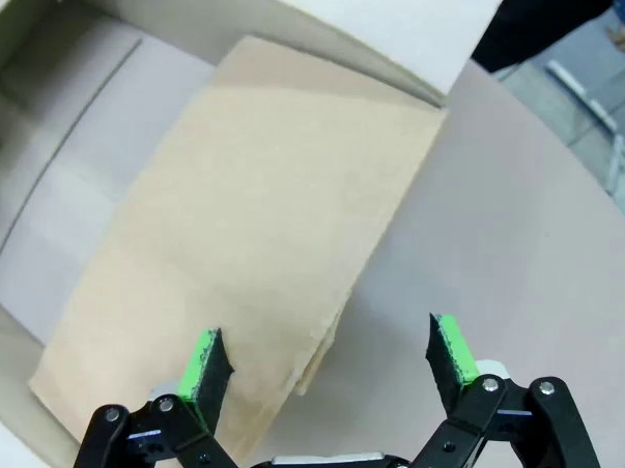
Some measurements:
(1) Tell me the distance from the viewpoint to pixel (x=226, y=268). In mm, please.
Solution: 158 mm.
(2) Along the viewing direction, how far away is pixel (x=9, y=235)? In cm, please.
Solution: 22.7 cm.
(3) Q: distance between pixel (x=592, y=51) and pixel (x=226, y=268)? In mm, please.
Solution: 1745 mm.
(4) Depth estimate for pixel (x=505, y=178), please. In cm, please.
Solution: 29.1 cm.
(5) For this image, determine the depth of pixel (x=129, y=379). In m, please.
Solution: 0.147 m.
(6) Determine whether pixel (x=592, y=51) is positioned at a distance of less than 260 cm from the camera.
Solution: Yes.
